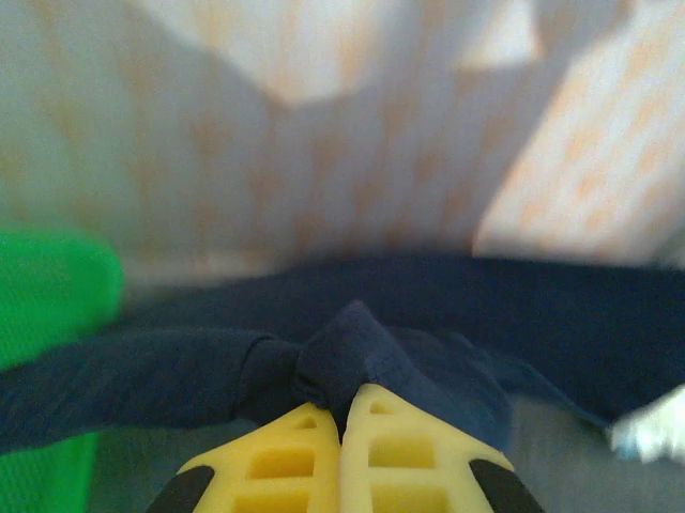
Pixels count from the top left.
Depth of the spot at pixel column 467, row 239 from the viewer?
692 mm or so.

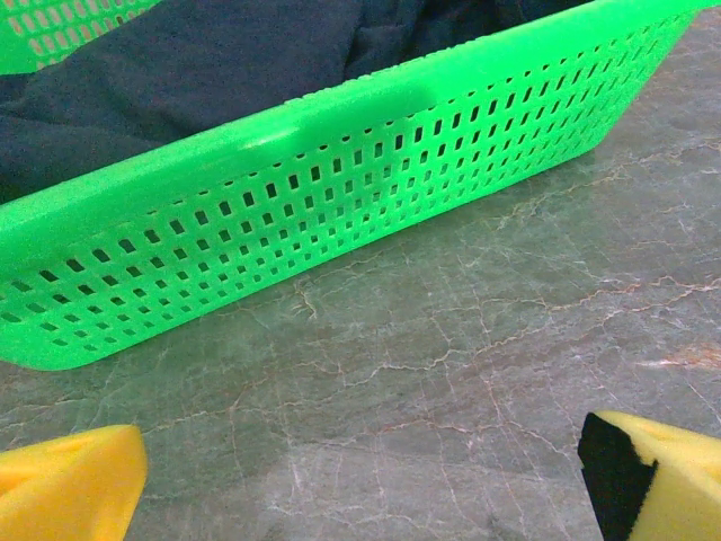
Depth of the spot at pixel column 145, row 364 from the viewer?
180 mm or so.

